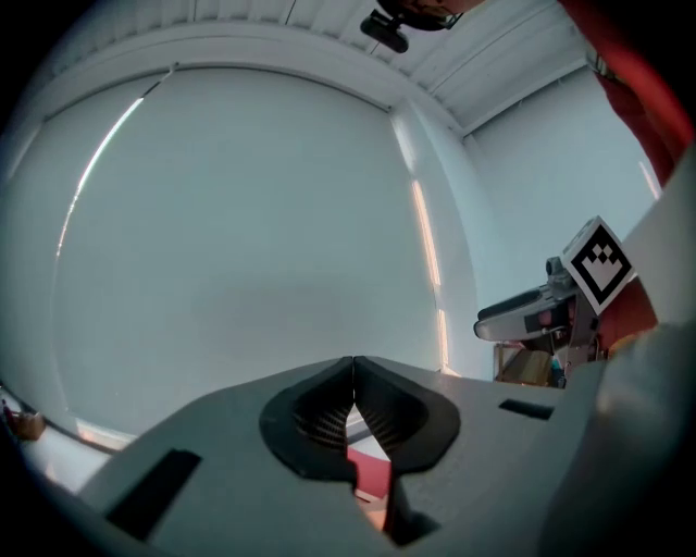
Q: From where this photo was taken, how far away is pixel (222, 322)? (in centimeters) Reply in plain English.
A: Relative to the camera, pixel (222, 322) sits at a depth of 39.0 centimeters.
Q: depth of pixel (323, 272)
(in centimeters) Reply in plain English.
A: Along the camera's viewing axis, pixel (323, 272) is 56.3 centimeters out.
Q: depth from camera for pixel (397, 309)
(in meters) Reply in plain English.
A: From the viewpoint of this photo, pixel (397, 309) is 0.695 meters away.
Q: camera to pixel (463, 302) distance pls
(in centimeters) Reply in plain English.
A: From the lens, pixel (463, 302) is about 71.8 centimeters away.
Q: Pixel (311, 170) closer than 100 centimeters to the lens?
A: Yes.
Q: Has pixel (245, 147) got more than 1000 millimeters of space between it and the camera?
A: No.
